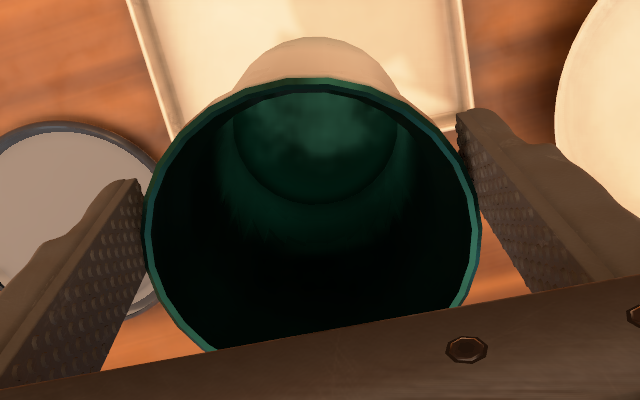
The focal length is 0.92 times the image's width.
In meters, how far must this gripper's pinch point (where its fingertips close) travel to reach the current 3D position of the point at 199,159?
0.040

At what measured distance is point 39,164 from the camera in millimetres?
463

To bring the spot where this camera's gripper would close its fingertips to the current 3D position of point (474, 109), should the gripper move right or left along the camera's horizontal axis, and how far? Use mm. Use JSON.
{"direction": "right", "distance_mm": 52}

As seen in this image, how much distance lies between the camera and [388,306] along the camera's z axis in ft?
0.667

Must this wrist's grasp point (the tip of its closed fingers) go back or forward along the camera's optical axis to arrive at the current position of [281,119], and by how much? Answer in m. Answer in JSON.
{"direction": "forward", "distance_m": 0.112}

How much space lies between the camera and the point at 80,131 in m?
0.450

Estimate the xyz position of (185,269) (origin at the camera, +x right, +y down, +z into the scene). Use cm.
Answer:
(-4.4, 2.3, 19.2)

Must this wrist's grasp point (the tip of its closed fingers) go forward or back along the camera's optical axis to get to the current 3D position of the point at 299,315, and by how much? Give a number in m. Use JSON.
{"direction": "forward", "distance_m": 0.029}

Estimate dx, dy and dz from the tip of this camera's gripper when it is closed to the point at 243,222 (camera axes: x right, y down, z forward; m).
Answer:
(-0.028, 0.016, 0.073)

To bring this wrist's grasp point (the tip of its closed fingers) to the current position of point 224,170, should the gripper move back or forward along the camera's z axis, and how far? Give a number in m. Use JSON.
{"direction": "forward", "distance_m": 0.080}

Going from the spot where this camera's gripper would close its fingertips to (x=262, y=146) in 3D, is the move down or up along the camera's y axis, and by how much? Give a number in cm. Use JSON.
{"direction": "up", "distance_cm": 2.1}

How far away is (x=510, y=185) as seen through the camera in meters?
0.130

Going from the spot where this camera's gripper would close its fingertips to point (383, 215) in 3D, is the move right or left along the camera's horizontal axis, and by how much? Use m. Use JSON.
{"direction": "right", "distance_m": 0.035}

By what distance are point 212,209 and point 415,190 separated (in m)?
0.082

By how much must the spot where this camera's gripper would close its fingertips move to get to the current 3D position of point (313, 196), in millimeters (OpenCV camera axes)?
(2, 4, 127)

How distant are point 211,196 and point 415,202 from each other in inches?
3.20

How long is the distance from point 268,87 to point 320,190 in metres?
0.160

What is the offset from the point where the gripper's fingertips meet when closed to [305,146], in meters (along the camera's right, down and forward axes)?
(-0.002, -0.021, 0.117)

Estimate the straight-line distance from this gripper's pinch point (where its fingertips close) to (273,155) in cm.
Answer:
12.1

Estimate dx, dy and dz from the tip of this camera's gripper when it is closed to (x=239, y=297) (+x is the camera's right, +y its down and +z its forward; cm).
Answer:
(-2.3, 4.1, 2.3)
